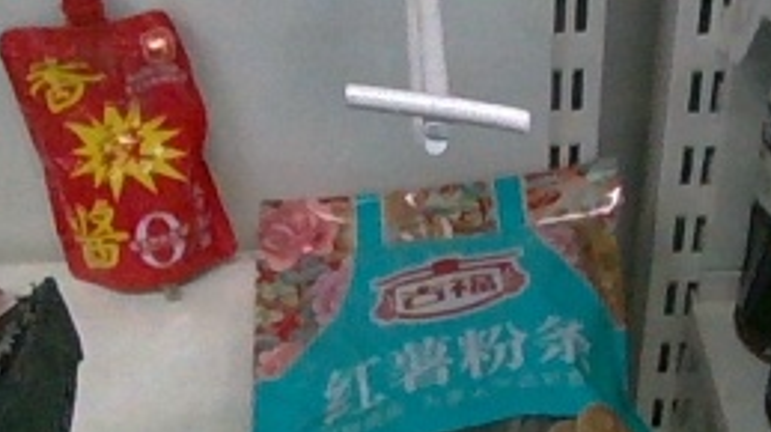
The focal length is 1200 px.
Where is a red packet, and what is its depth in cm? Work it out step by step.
Pixel: (105, 87)
Opposite edges: (38, 155), (203, 103)
Size in pixels = sqrt((203 - 38)**2 + (155 - 103)**2) = 173 px
Actual size ~ 9.0 cm
Depth = focal length * actual size / size in pixels = 1200 * 9.0 / 173 = 62.4 cm
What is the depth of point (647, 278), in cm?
72.2
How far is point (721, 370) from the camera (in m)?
0.68
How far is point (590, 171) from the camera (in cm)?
67.0
